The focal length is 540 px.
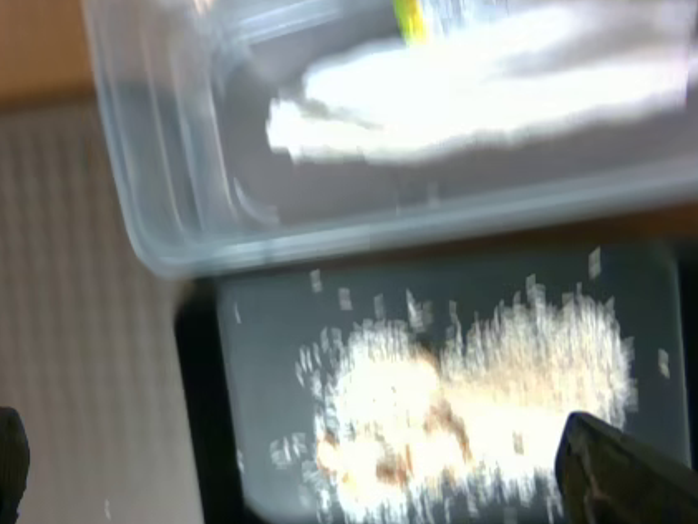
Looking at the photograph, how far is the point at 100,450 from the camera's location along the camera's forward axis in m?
0.341

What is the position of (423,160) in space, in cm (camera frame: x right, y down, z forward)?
(3.9, -5.5, 29.7)

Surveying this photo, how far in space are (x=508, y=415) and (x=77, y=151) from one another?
30.1 cm

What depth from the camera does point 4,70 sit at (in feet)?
1.069

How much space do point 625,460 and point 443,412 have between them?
0.233m

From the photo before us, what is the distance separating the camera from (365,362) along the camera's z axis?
1.028 ft

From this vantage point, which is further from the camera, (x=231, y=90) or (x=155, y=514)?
(x=155, y=514)

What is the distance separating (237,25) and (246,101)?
4.3 cm

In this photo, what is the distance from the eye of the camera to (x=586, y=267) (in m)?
0.295

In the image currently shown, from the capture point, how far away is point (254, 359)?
32.2cm

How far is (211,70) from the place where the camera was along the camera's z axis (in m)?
0.305

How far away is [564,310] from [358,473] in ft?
0.484

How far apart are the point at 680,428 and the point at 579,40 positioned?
0.203 metres

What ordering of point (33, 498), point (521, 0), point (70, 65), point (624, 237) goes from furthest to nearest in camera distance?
point (33, 498)
point (70, 65)
point (624, 237)
point (521, 0)

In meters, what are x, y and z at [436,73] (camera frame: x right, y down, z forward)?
(0.042, -0.093, 0.272)

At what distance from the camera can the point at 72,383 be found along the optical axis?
1.113 feet

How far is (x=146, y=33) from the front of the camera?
24.1 centimetres

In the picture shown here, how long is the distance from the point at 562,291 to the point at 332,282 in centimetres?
12.2

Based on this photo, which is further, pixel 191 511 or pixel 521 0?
pixel 191 511

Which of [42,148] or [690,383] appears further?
[42,148]

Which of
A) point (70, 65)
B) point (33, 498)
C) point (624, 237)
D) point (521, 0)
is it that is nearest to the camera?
point (521, 0)

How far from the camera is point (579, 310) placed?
0.976ft

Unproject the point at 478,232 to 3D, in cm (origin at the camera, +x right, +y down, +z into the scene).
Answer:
(6.9, -1.6, 30.1)
